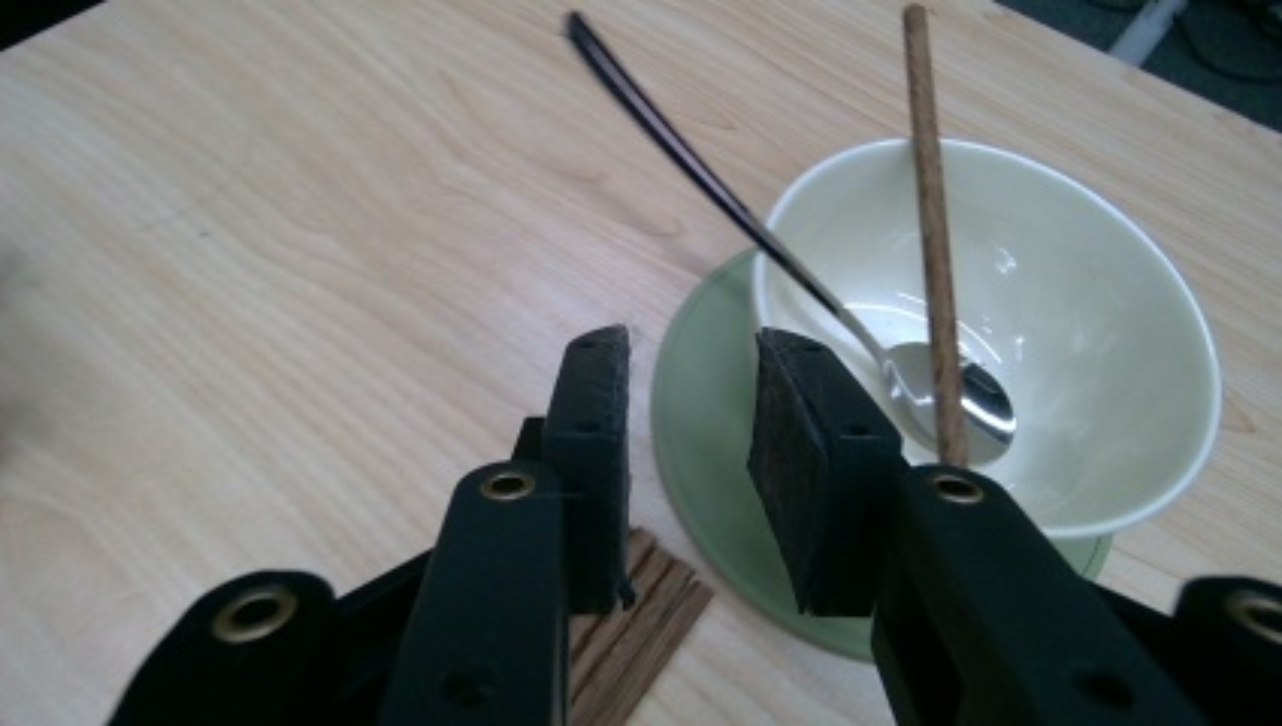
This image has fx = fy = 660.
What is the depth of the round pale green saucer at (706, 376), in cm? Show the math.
Physical size ≈ 11.7 cm
Edges: (687, 303), (791, 629)
Size in pixels = √((791 - 687)² + (629 - 303)²) = 342 px
Distance from the camera = focal length × physical size / size in pixels = 660 × 11.7 / 342 = 22.6 cm
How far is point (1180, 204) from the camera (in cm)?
29.3
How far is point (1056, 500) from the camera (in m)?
0.179
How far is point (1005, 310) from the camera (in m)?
0.223
